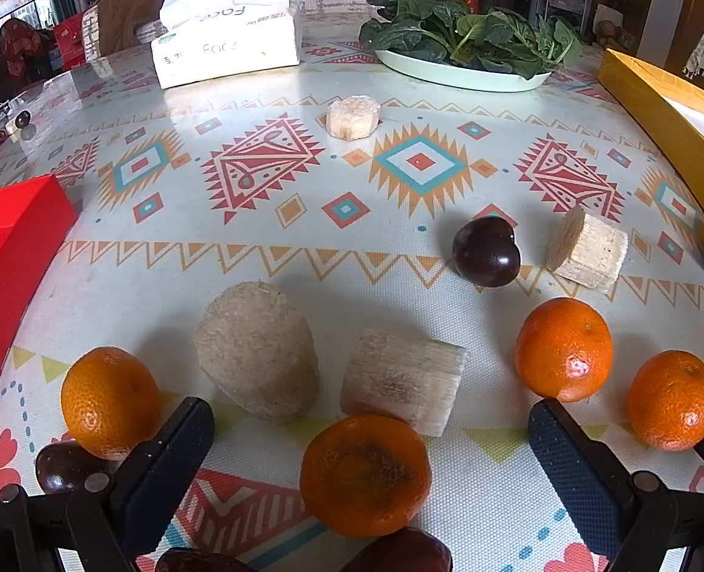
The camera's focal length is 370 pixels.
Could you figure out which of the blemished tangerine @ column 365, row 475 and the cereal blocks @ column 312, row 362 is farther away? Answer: I think the cereal blocks.
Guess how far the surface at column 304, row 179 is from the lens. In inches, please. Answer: 7.4 in from the camera.
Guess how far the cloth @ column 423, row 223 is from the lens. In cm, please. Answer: 16.6 cm from the camera.
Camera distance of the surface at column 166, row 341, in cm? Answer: Roughly 13.3 cm from the viewpoint.
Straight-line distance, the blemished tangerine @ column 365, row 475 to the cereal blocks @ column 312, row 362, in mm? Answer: Roughly 36 mm in a straight line.
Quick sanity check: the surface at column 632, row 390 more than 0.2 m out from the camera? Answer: No.
